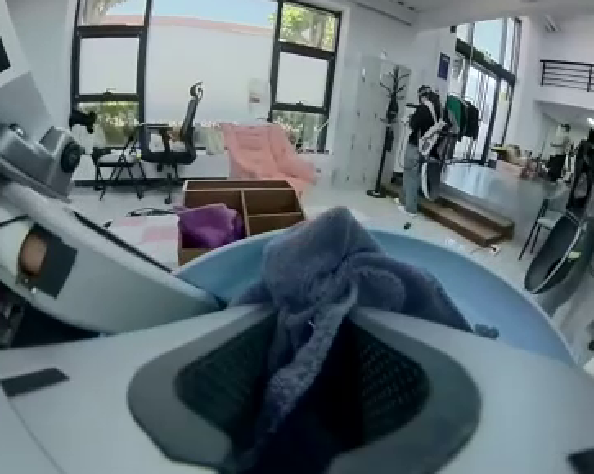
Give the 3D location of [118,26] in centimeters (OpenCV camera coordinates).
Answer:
(-222.6, -238.1, 195.3)

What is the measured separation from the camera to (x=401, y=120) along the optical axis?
111.45 inches

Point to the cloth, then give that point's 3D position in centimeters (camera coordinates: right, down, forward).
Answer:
(319, 295), at (0.8, 2.1, 9.0)

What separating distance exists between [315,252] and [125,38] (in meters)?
3.690

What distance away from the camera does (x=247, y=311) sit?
0.095 m

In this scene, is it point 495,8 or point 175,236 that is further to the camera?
point 495,8

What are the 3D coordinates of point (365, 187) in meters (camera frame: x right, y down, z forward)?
(0.941, -0.668, 3.261)

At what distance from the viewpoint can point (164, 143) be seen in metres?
2.189

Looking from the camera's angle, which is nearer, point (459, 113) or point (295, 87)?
point (295, 87)

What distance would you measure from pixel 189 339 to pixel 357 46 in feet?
12.375

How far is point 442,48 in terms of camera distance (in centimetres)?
300.2

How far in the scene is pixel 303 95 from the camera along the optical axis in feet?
10.152

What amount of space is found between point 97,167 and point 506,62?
7.640m

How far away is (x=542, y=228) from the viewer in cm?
186.4

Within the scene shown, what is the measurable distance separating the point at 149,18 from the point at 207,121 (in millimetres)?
1502

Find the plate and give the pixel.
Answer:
(513,322)

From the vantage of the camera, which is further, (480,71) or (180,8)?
(480,71)

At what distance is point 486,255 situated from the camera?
191.7 cm

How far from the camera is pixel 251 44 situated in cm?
253.3
